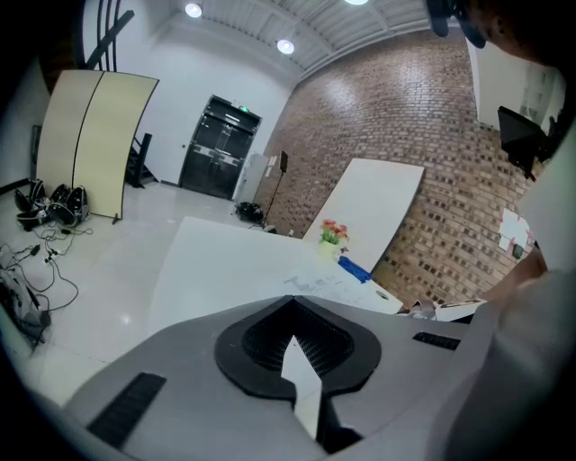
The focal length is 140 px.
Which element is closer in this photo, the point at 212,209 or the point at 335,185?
the point at 335,185

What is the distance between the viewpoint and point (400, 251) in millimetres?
1073

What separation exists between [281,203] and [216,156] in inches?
129.49

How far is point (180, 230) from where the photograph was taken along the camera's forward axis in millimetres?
363

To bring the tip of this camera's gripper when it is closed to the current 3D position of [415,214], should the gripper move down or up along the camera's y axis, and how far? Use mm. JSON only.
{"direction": "up", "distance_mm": 189}

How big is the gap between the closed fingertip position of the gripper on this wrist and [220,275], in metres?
0.24

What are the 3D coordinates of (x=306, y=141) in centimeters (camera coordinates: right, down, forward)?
(32.0, -187.1, 261.4)

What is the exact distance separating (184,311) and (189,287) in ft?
0.18

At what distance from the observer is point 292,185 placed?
2703mm

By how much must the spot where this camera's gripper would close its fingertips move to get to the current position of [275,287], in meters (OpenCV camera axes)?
(-0.047, 0.093, 0.213)

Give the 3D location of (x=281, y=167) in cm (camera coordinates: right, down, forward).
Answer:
(-20.1, -123.1, 255.1)

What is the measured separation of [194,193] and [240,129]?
2.74 m

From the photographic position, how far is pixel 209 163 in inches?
157.73

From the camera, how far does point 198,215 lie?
8.103 feet

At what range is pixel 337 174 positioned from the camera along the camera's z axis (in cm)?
184.6

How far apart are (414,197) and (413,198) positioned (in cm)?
1.6

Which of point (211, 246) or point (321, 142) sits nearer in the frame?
point (211, 246)

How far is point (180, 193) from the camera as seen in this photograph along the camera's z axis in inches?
129.45

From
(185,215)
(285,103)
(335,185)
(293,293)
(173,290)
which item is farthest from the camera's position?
(285,103)

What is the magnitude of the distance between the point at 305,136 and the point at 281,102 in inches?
128.23

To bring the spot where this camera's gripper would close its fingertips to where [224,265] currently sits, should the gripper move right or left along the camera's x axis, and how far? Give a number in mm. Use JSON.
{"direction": "left", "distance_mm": 178}

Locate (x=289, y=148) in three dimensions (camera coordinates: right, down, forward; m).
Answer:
(-0.053, -2.041, 3.131)

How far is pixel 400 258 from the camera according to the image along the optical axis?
1066mm

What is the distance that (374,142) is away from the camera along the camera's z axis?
4.653 ft

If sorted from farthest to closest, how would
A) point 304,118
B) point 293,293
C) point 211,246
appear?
point 304,118
point 211,246
point 293,293

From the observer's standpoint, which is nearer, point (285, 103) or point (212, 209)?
point (212, 209)

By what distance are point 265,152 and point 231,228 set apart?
4.88 metres
